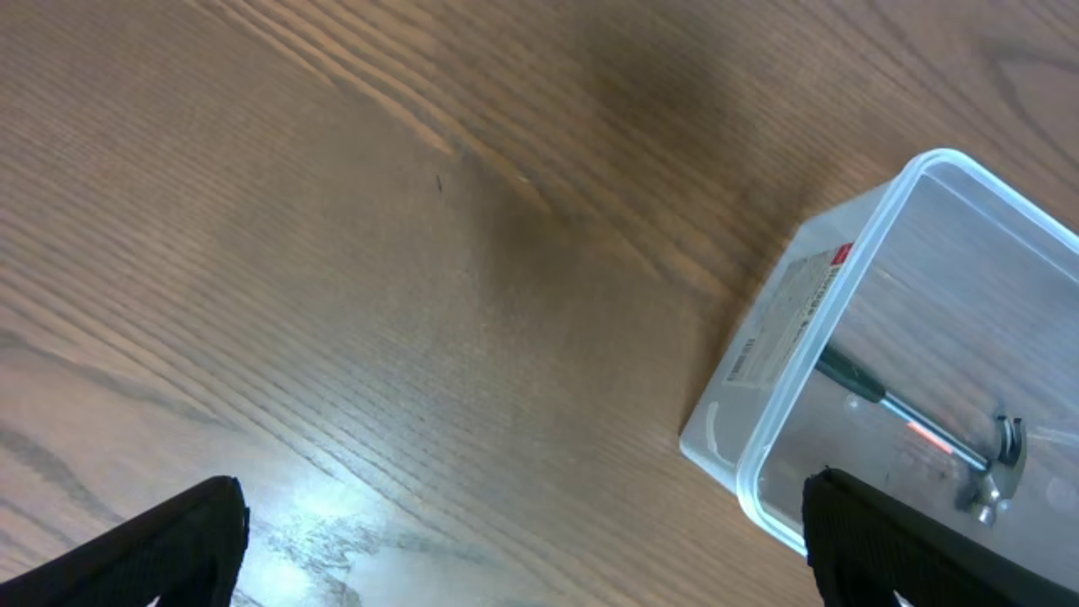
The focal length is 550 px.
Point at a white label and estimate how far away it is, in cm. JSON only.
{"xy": [769, 346], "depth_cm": 26.3}
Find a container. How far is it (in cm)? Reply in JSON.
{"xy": [923, 279], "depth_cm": 34.5}
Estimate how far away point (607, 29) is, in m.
0.33
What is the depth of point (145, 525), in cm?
7.3
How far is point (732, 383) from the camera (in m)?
0.28
